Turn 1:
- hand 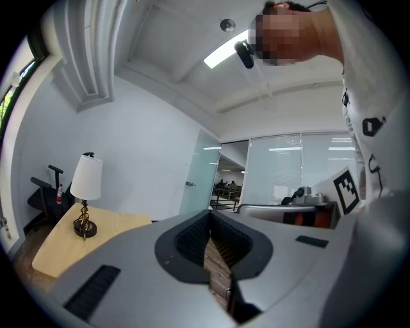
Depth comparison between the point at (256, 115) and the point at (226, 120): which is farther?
point at (226, 120)
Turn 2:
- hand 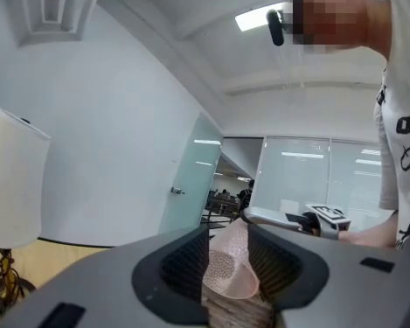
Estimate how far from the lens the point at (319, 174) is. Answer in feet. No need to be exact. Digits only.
5
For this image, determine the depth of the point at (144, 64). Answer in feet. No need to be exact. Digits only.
5
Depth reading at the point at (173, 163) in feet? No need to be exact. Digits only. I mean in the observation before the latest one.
6
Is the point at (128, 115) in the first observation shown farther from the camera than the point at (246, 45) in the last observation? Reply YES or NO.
NO
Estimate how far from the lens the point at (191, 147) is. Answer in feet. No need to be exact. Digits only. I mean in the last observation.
7
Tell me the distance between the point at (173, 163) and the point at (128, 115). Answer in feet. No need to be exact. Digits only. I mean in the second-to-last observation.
4
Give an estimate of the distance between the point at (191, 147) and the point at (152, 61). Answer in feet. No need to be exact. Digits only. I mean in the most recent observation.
5
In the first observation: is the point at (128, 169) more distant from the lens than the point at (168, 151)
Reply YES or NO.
NO
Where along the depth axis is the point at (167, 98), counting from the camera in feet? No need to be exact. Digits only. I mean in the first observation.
6
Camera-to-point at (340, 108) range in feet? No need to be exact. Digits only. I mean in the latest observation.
5
